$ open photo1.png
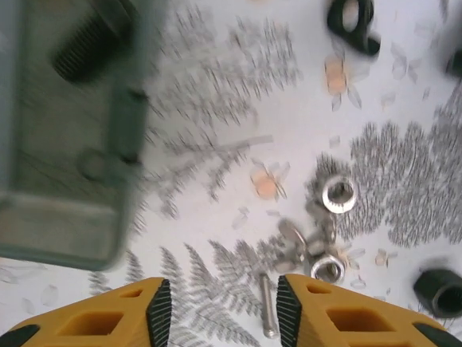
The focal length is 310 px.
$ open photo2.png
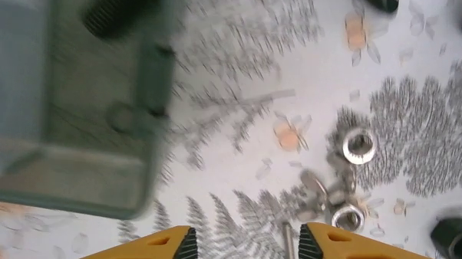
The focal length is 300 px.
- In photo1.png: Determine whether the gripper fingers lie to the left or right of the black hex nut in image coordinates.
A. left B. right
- A
